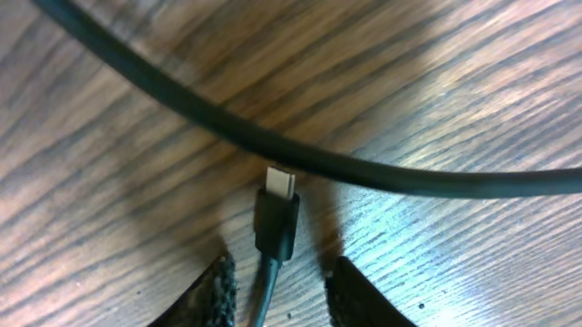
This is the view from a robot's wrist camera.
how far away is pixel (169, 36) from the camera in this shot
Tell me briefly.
Somewhere near 7 cm.
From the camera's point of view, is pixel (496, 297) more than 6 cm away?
Yep.
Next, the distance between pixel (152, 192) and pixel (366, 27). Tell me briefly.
Roughly 7 cm.
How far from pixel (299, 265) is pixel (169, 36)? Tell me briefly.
The distance is about 8 cm.
